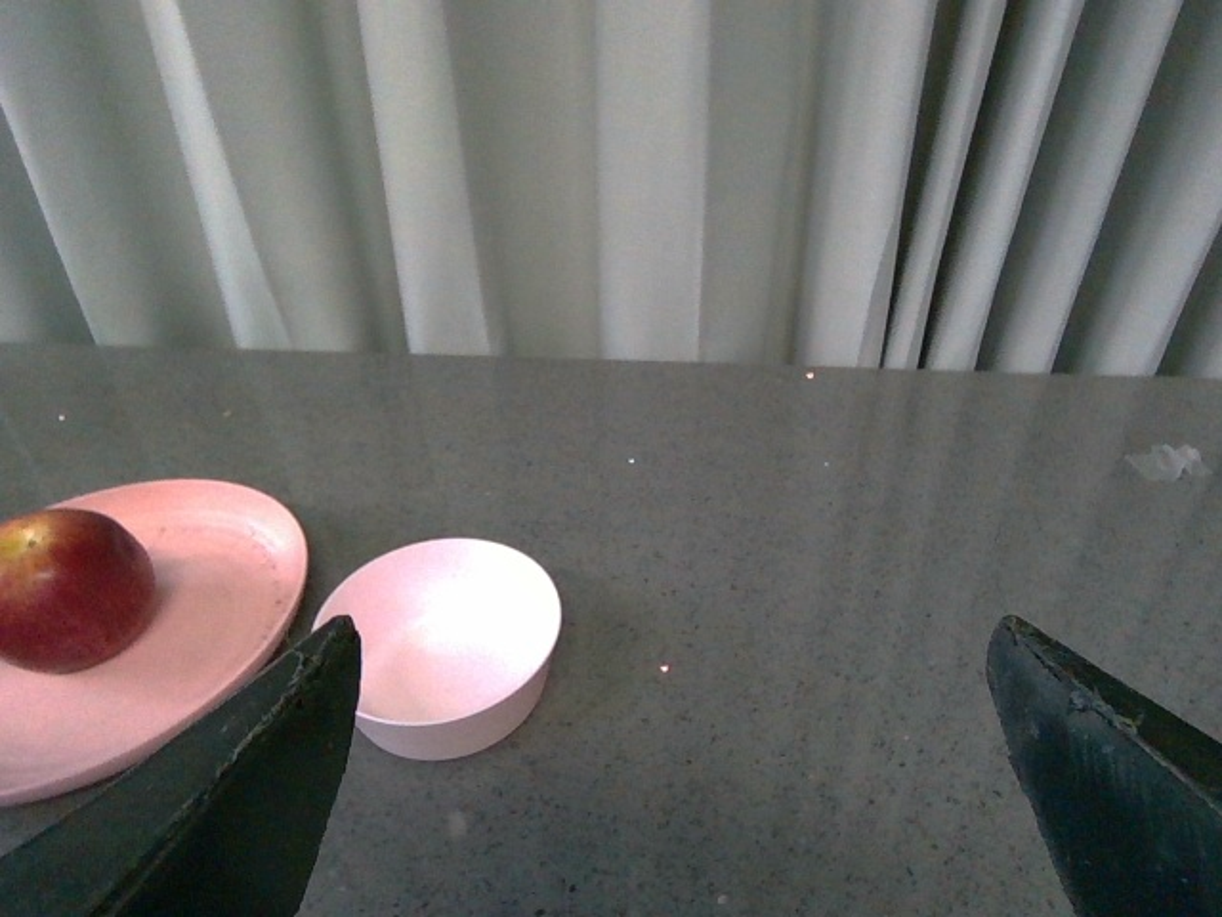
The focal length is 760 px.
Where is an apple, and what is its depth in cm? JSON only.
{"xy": [79, 583], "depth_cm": 37.6}
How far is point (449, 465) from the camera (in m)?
0.57
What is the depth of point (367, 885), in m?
0.31
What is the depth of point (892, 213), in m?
0.60
